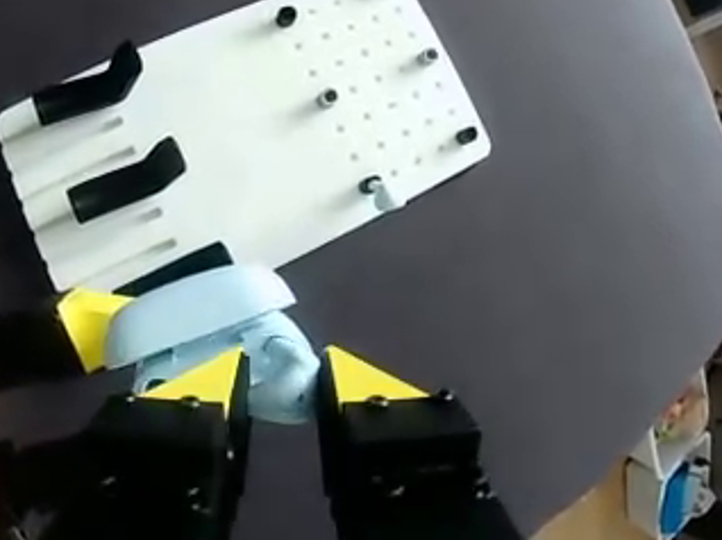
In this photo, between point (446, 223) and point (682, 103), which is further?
point (682, 103)

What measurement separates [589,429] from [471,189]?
0.252 metres

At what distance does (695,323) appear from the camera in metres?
0.438

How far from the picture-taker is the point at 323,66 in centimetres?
28.5

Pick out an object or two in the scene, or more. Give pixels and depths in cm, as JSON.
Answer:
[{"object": "case", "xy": [198, 316], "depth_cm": 10.3}]

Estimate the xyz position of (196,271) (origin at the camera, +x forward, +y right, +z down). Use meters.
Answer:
(0.239, -0.084, 0.002)

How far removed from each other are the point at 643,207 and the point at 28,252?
494 millimetres

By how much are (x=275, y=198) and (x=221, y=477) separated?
22.1cm

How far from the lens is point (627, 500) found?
4.274 feet

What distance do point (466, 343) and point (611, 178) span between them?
0.653 feet

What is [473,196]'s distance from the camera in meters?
0.332

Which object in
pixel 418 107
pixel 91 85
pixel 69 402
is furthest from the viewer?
pixel 418 107

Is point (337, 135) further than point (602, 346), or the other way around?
point (602, 346)

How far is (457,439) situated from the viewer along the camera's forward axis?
0.271 ft

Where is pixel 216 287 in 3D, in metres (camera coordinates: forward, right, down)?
(0.106, -0.032, 0.004)

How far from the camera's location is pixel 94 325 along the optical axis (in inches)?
4.49

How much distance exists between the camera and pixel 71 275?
0.799ft

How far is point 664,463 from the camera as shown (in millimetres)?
1141
